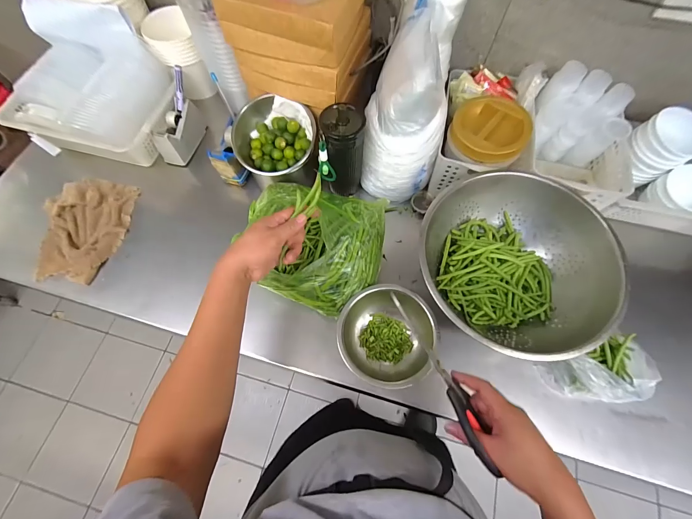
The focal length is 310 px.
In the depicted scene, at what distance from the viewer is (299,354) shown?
706 mm

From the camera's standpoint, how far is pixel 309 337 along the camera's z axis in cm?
71.1

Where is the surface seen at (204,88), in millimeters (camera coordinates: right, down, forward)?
(-395, -477, 858)

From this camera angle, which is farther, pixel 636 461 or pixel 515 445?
pixel 636 461

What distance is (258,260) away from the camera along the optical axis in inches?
17.13

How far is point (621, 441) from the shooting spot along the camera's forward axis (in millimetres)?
530

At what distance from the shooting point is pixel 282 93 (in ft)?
2.041

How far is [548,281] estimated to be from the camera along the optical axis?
598 millimetres

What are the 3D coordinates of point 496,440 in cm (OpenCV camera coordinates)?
(17.1, 20.6, 34.9)

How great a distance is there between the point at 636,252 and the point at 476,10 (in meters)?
0.663

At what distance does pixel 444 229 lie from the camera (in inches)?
24.85

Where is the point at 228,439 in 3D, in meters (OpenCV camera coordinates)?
(-0.491, 0.749, 1.281)

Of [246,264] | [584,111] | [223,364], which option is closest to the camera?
[223,364]

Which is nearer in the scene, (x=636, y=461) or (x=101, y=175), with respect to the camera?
(x=636, y=461)

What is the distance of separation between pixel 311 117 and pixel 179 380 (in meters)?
0.523

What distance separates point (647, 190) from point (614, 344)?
14.40 inches

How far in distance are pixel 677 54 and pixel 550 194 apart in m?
0.363

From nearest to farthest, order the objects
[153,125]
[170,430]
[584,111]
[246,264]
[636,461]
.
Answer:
[170,430] < [246,264] < [636,461] < [584,111] < [153,125]

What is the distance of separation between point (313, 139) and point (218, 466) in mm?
1333

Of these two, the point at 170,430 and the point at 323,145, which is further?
the point at 323,145

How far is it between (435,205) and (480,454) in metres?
0.372

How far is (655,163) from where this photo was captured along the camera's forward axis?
642 mm

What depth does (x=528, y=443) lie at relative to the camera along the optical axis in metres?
0.335
